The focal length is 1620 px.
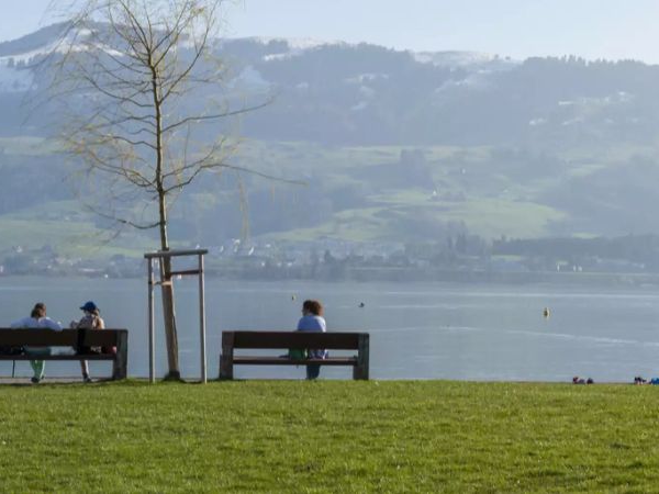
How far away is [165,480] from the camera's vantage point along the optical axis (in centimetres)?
1479

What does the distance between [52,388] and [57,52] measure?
7.93 m

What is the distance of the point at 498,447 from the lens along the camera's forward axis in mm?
15983

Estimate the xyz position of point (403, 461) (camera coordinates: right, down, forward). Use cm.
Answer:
(71, 205, 1538)

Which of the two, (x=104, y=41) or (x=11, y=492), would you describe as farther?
(x=104, y=41)

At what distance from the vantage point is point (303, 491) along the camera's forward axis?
1427 centimetres

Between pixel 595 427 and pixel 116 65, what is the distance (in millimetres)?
15031

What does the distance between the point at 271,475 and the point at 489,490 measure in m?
2.07

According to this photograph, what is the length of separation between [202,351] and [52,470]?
855 centimetres

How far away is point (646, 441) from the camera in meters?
16.1

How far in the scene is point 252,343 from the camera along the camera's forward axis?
987 inches

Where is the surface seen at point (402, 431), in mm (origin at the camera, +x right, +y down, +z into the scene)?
(773, 1960, 17097)

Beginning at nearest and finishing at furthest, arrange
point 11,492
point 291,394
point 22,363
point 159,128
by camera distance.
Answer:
point 11,492 → point 291,394 → point 159,128 → point 22,363

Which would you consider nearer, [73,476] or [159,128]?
[73,476]

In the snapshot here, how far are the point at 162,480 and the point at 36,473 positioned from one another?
125 cm

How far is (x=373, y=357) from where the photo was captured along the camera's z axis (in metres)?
78.2

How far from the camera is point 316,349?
25120mm

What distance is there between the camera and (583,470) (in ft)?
48.5

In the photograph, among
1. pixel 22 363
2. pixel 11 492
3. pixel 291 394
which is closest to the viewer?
pixel 11 492

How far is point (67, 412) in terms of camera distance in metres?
18.8

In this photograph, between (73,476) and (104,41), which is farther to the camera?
(104,41)

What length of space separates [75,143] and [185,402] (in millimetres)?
8368

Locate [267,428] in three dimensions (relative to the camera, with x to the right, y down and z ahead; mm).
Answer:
(-671, 1965, 17487)
